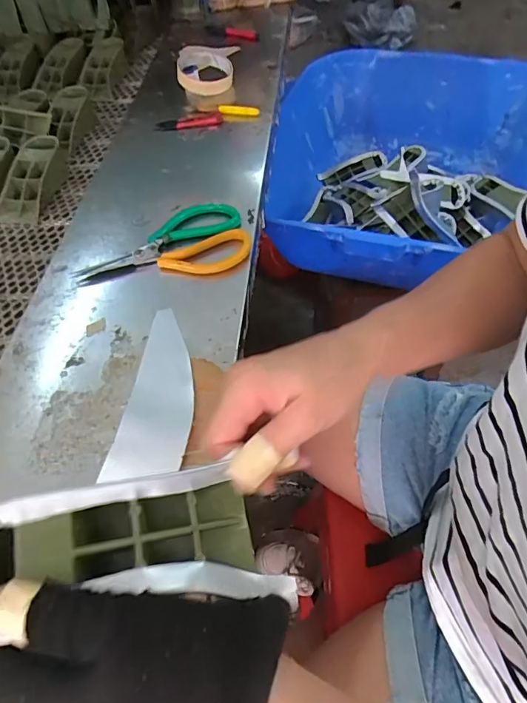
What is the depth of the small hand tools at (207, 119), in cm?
64.3
